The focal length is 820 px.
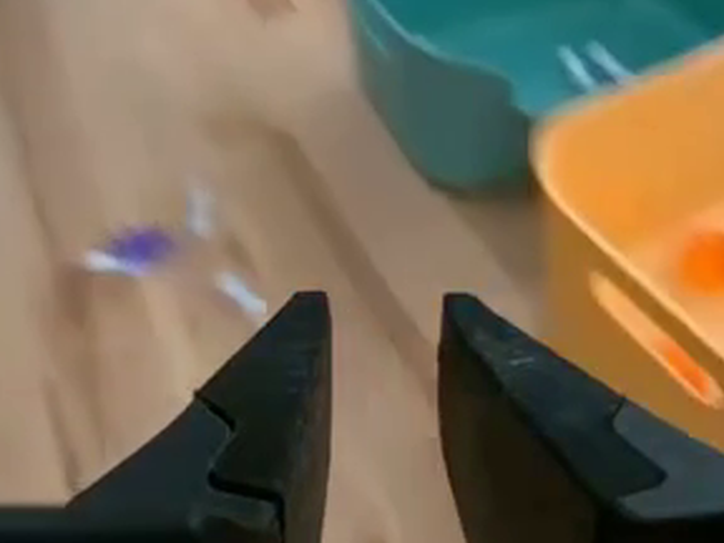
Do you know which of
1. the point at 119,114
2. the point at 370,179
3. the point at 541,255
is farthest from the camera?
the point at 119,114

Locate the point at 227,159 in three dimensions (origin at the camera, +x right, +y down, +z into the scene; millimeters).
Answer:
(-62, -52, 373)

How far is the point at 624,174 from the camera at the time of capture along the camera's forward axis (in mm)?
294

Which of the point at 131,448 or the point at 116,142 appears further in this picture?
the point at 116,142

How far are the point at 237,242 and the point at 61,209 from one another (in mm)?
83

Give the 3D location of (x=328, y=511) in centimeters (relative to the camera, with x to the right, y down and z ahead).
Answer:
(-1.1, 7.4, 26.1)

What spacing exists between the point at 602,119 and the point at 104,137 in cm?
23.5

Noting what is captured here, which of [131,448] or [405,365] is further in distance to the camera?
[405,365]

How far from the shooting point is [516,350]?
8.9 cm

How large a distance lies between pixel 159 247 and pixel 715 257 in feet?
0.714

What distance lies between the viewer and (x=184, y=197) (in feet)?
1.173

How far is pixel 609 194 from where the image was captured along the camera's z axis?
0.296 m

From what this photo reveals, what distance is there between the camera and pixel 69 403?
0.288 meters

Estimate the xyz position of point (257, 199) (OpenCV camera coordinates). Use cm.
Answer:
(-4.6, -3.2, 35.5)

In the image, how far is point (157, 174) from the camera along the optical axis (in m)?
0.367

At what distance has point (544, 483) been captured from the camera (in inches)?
2.90

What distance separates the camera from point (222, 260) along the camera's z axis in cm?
33.1

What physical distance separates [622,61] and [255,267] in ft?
0.718

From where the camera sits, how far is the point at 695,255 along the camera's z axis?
1.040 ft

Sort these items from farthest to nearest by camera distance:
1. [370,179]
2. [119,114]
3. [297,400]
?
1. [119,114]
2. [370,179]
3. [297,400]

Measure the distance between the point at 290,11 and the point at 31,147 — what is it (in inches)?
6.56

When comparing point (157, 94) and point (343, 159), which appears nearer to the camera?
point (343, 159)
